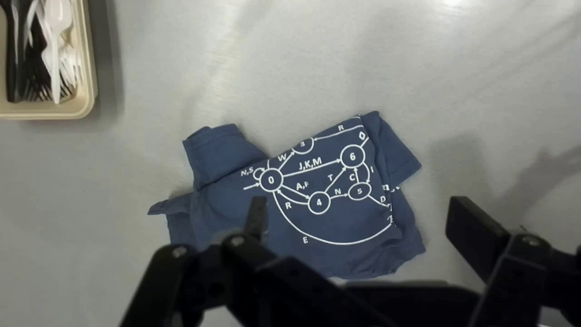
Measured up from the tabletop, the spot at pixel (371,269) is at 0.8 inches.
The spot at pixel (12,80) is 0.9 inches above the tabletop.
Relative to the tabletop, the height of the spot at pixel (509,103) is 0.0 inches.
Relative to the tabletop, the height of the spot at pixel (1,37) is 0.7 inches.
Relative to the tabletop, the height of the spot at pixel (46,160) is 0.0 inches.
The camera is 16.8 inches above the tabletop.
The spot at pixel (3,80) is 0.9 inches above the tabletop.
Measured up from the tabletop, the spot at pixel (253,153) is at 1.1 inches.
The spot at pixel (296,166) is 2.2 inches above the tabletop.
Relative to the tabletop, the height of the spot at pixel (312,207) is 2.0 inches.
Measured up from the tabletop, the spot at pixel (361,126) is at 1.3 inches.
